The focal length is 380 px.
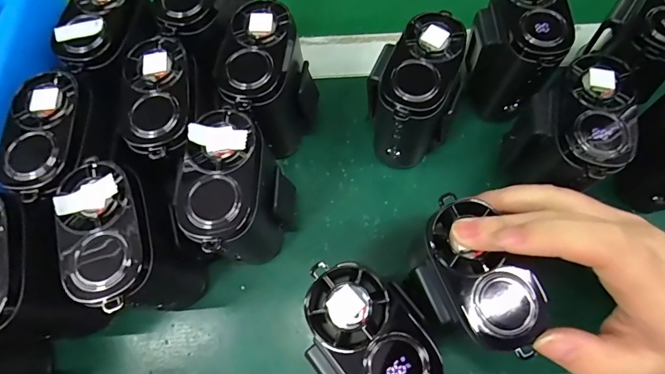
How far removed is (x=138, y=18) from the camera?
0.23 metres

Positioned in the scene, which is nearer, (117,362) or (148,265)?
(148,265)

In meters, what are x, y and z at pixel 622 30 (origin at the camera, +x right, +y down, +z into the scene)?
(0.177, -0.096, 0.219)

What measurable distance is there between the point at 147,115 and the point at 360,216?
0.461 ft

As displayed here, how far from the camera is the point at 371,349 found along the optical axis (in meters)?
0.16

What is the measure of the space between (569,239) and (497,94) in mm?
144

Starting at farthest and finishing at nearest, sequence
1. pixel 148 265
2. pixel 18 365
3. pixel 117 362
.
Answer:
pixel 117 362
pixel 18 365
pixel 148 265

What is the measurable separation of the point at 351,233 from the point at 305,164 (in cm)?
6.0

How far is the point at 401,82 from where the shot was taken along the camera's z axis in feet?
0.66

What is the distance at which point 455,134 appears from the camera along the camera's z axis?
284 millimetres

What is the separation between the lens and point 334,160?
279 mm

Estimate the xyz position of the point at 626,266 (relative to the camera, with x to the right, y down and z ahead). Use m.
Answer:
(0.107, 0.029, 0.134)

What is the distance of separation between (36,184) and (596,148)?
280 millimetres

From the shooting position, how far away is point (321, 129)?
28.8cm

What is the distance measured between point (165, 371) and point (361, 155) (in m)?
0.18

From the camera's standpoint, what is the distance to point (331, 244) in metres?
0.26

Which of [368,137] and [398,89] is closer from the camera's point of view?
[398,89]

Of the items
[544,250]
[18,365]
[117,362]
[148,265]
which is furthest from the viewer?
[117,362]

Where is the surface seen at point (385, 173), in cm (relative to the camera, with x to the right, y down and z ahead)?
(3.8, -1.0, 27.2)

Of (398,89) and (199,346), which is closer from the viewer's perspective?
(398,89)

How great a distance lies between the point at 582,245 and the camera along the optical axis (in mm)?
136

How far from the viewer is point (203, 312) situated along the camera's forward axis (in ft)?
0.83

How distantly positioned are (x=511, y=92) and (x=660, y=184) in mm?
105
